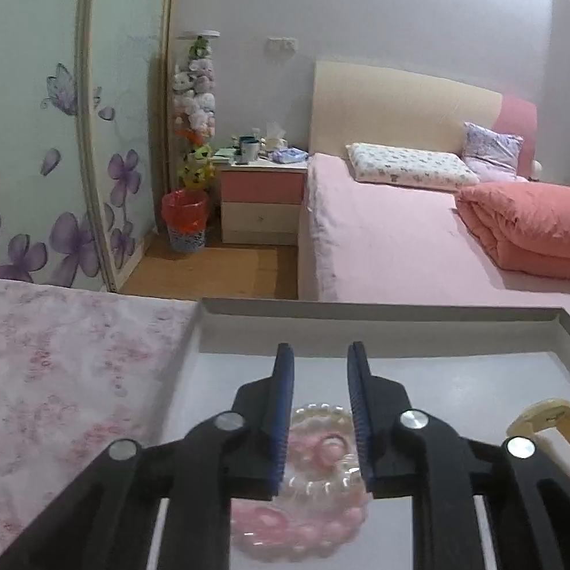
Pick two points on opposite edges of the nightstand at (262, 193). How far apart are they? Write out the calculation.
Actual size: about 46.3 cm
Edge pixels: (262, 159), (262, 244)
Size in the image = 244 - 159 = 85 px
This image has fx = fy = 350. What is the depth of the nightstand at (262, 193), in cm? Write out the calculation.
Distance from the camera = focal length * actual size / size in the image = 350 * 46.3 / 85 = 190.6 cm
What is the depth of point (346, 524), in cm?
14.0
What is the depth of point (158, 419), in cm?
16.6
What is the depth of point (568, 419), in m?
0.171
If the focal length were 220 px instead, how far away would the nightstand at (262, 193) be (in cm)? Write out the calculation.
Distance from the camera = focal length * actual size / size in the image = 220 * 46.3 / 85 = 119.8 cm
